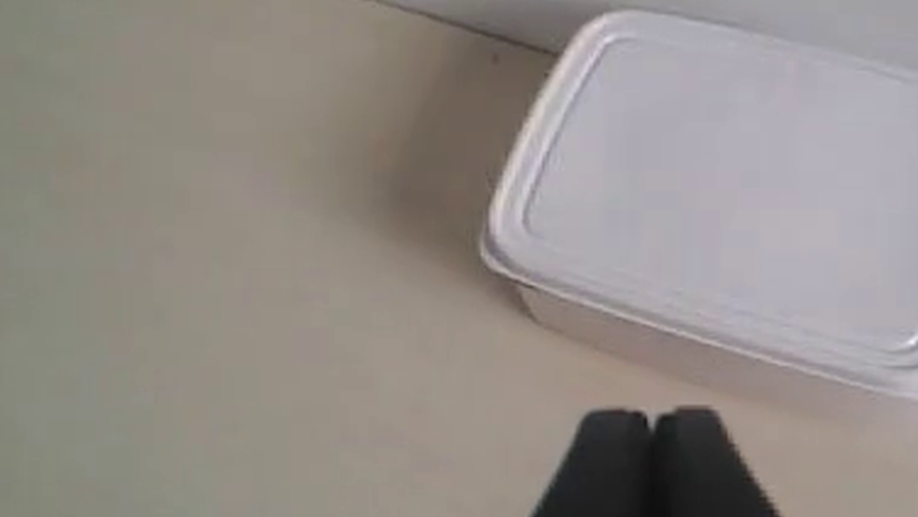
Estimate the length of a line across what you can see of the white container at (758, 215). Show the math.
Real size ≈ 13.9 cm
Edges: (707, 381), (791, 45)
Apparent size = √((791 - 707)² + (381 - 45)²) = 346 px
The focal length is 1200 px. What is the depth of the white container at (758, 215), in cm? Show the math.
Depth = focal length × real size / apparent size = 1200 × 13.9 / 346 = 48.2 cm
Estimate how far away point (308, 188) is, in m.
0.559
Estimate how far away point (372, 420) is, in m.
0.495
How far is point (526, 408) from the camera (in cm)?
48.9
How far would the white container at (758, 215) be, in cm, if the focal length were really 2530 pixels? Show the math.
Depth = focal length × real size / apparent size = 2530 × 13.9 / 346 = 101.6 cm
